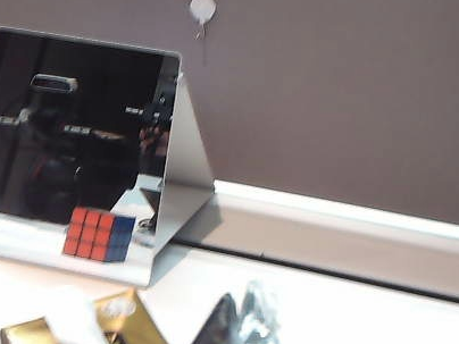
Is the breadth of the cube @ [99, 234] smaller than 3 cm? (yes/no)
No.
